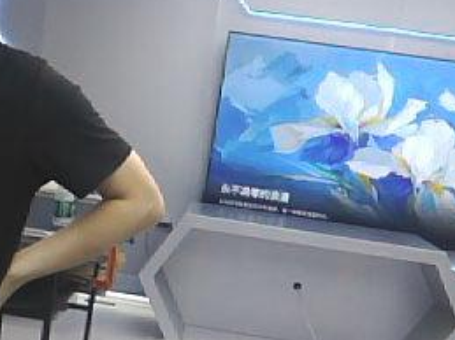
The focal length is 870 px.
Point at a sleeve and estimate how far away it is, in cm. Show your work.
Location: (76, 149)
Opposite edges: (33, 104), (102, 181)
Size in the image = √((102 − 33)² + (181 − 104)²) = 103 px
Real size ≈ 15.5 cm
Distance from the camera = focal length × real size ÷ size in the image = 870 × 15.5 ÷ 103 = 130.9 cm
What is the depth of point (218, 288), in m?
4.752
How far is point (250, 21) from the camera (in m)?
5.398
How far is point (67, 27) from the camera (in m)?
5.608
